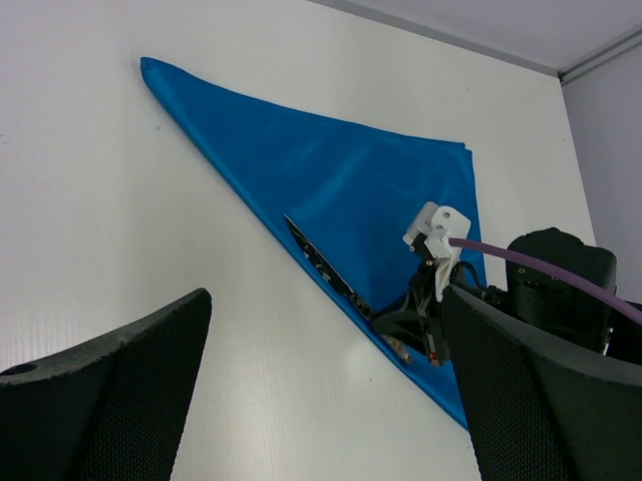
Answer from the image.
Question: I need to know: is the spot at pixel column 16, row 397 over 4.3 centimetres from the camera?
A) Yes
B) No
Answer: A) Yes

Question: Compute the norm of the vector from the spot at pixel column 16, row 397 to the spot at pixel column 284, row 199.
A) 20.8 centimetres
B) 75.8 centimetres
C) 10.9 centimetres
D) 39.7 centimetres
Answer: D) 39.7 centimetres

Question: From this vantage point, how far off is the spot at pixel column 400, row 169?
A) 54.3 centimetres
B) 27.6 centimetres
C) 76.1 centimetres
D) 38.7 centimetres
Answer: A) 54.3 centimetres

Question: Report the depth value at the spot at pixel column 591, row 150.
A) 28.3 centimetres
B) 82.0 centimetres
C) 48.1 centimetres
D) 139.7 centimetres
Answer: B) 82.0 centimetres

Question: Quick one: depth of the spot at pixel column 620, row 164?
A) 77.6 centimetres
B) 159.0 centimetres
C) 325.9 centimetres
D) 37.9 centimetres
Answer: A) 77.6 centimetres

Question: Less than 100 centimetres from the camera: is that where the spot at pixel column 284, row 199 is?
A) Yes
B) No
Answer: A) Yes

